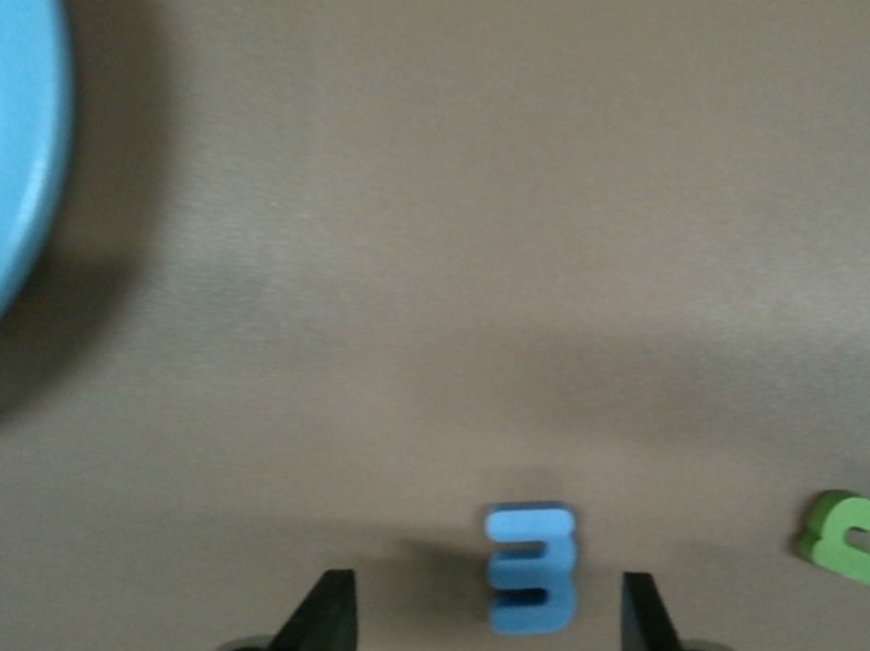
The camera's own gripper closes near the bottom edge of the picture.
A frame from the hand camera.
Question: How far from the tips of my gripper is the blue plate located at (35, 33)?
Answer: 172 mm

